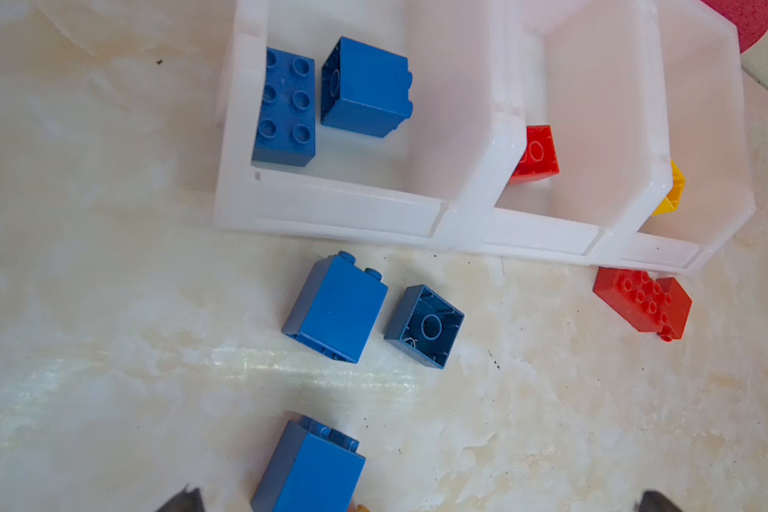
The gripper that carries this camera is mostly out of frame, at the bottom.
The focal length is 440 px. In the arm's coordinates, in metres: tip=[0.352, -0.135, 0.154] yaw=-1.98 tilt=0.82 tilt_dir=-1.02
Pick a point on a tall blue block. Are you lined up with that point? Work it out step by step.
Tall blue block: pixel (332, 318)
Going straight down, the gripper lands at: (268, 418)
Gap right in the picture ≈ 0.019 m
Gap up in the picture ≈ 0.043 m
Picture right, in the arm's axes = (cos(yaw), sin(yaw)) = (cos(-1.98), sin(-1.98)) = (-0.398, -0.917)
Picture up, in the arm's axes = (-sin(yaw), cos(yaw)) = (0.917, -0.398)
Move = gap right · picture right + gap up · picture up = 0.019 · (-0.398, -0.917) + 0.043 · (0.917, -0.398) = (0.032, -0.035) m
New position = tip + move = (0.352, -0.135) + (0.032, -0.035) = (0.384, -0.170) m
Distance to move = √(0.032² + (-0.035)²) = 0.047 m
Lined up (within 0.02 m)? 0.047 ≥ 0.02, so no
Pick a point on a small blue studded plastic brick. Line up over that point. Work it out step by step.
Small blue studded plastic brick: pixel (425, 323)
Going straight down, the gripper lands at: (268, 418)
Gap right in the picture ≈ 0.079 m
Gap up in the picture ≈ 0.042 m
Picture right, in the arm's axes = (cos(yaw), sin(yaw)) = (cos(-1.98), sin(-1.98)) = (-0.398, -0.917)
Picture up, in the arm's axes = (-sin(yaw), cos(yaw)) = (0.917, -0.398)
Move = gap right · picture right + gap up · picture up = 0.079 · (-0.398, -0.917) + 0.042 · (0.917, -0.398) = (0.007, -0.089) m
New position = tip + move = (0.352, -0.135) + (0.007, -0.089) = (0.359, -0.224) m
Distance to move = √(0.007² + (-0.089)²) = 0.089 m
Already lined up (within 0.02 m)? 0.089 ≥ 0.02, so no
